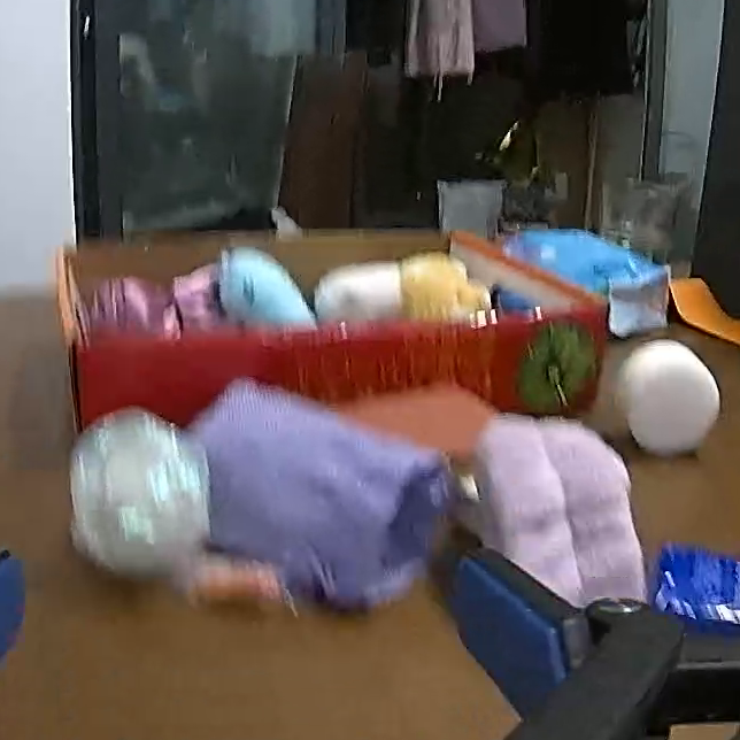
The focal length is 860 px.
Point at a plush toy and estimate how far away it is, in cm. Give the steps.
Pixel: (433, 283)
Edges: (401, 287), (483, 287)
Span in pixels = 483 - 401 = 82 px
True span: about 6.0 cm
Distance = focal length * true span / span in pixels = 860 * 6.0 / 82 = 62.9 cm
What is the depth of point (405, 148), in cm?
370.6
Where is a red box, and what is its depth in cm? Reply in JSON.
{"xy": [542, 360], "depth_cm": 49.4}
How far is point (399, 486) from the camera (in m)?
0.33
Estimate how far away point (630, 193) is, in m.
0.78
